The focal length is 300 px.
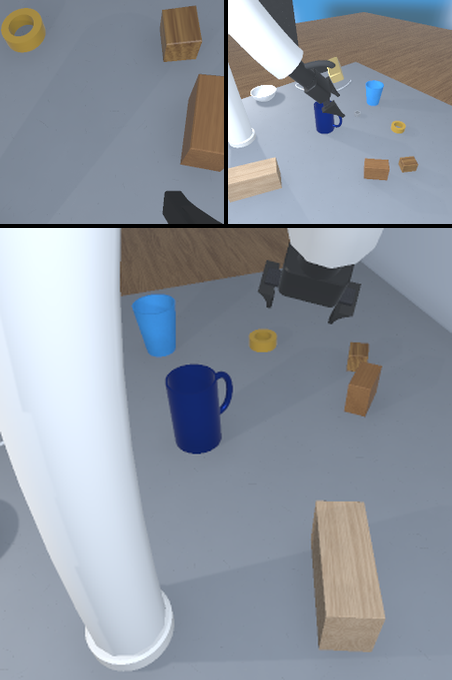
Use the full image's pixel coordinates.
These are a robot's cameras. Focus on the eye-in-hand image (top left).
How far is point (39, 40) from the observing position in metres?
0.357

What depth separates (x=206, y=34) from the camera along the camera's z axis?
353 millimetres

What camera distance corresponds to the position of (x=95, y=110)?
324 millimetres

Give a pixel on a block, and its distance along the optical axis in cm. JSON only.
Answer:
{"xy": [212, 122], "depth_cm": 25.7}

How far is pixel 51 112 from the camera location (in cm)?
32.6

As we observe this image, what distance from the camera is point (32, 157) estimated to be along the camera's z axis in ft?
1.007

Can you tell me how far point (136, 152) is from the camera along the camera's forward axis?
304 millimetres
